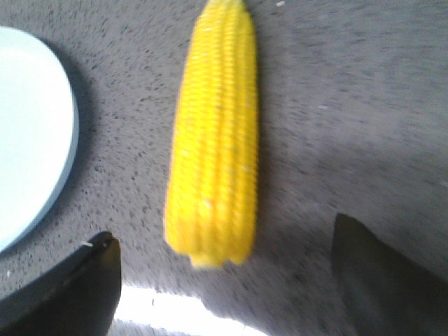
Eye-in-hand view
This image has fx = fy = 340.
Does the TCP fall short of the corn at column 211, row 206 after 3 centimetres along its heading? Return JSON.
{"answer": true}
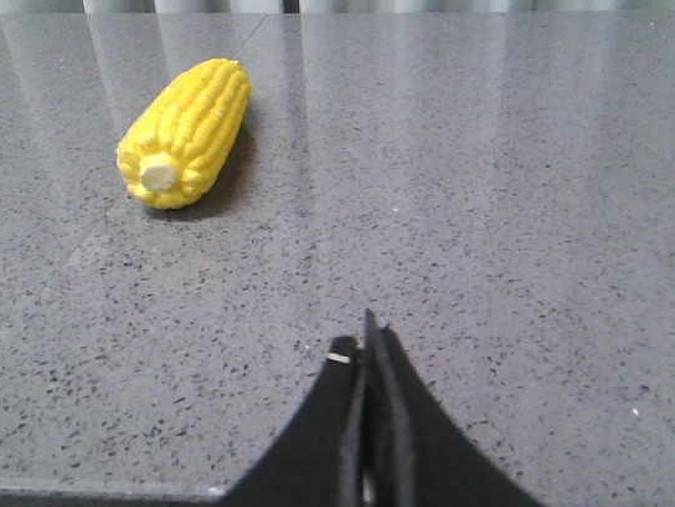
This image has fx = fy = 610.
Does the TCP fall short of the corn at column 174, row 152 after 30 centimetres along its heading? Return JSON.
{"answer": false}
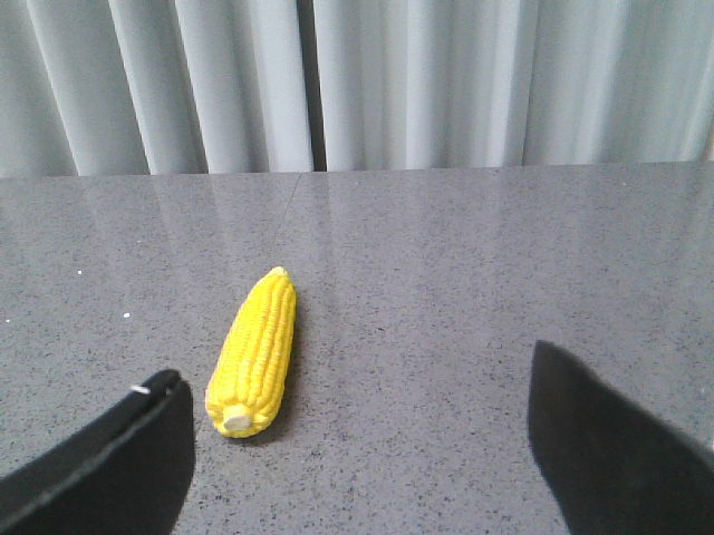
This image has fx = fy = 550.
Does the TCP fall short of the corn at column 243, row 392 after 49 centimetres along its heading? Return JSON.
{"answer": false}
